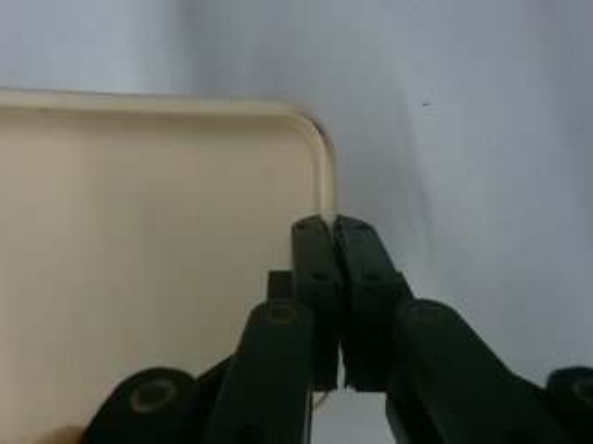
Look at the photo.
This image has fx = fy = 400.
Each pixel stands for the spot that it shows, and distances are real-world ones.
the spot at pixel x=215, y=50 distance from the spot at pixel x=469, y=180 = 118 mm
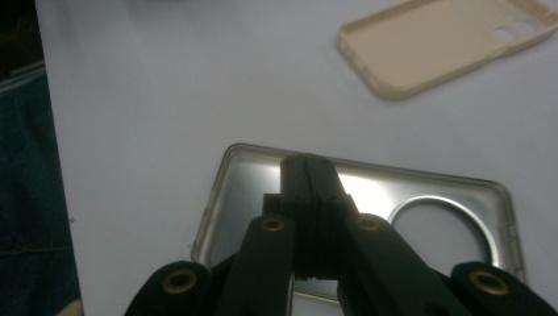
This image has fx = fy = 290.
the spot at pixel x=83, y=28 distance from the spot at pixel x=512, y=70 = 352 mm
